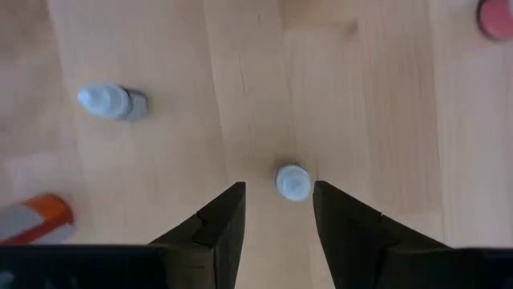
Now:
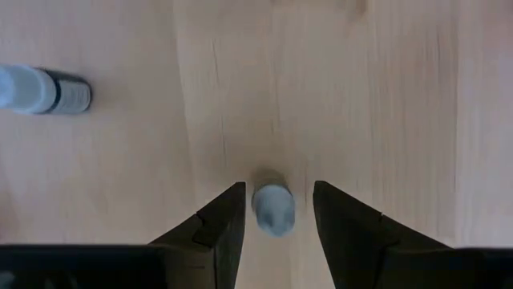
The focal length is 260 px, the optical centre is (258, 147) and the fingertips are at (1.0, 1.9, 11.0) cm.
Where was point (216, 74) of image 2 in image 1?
[243, 85]
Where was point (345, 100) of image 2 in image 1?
[344, 103]
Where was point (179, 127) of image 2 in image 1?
[215, 127]
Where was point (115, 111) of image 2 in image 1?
[165, 116]
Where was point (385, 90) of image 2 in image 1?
[377, 93]
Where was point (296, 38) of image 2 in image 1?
[303, 55]
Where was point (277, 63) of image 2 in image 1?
[290, 75]
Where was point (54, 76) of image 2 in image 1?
[127, 91]
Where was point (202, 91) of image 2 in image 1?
[232, 99]
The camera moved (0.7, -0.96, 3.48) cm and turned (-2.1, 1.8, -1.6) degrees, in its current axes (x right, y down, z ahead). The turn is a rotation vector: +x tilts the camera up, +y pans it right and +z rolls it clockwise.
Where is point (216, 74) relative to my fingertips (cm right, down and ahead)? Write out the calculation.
In image 1: (243, 85)
Lens distortion: small
With the camera's turn undone = (243, 85) rotated by (2.1, -1.8, 1.6) degrees = (236, 74)
Parallax in x = 236 - 216 = 20 px
Pixels from centre = 236 - 258 = -22 px
Depth = (focal length × move right - pixels from centre × move ahead) / parallax = (260 × 0.7 - (-22) × 3.48) / 20 = (182 - (-76.56)) / 20 = 258.56 / 20 = 12.9 cm
Right of the camera = (x - centre x) × depth / focal length = (216 - 258) × 12.9 / 260 = -2.1 cm
Down from the camera = (y - centre y) × depth / focal length = (74 - 147) × 12.9 / 260 = -3.6 cm
Offset = (right, down, depth) - fingertips = (-2.1, -3.6, 12.9) - (1.0, 1.9, 11.0) = (-3.1, -5.5, 1.9) cm
Would closing now pinch that exact spot? no
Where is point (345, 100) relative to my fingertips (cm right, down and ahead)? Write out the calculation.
In image 1: (344, 103)
Lens distortion: small
With the camera's turn undone = (344, 103) rotated by (2.1, -1.8, 1.6) degrees = (337, 96)
Parallax in x = 337 - 345 = -8 px, too small to triangulate
Depth by eye ≈ 13.2 cm
Right of the camera = (x - centre x) × depth / focal length = (345 - 258) × 13.2 / 260 = 4.4 cm
Down from the camera = (y - centre y) × depth / focal length = (100 - 147) × 13.2 / 260 = -2.4 cm
Offset = (right, down, depth) - fingertips = (4.4, -2.4, 13.2) - (1.0, 1.9, 11.0) = (3.4, -4.3, 2.2) cm
Would closing now pinch that exact spot? no
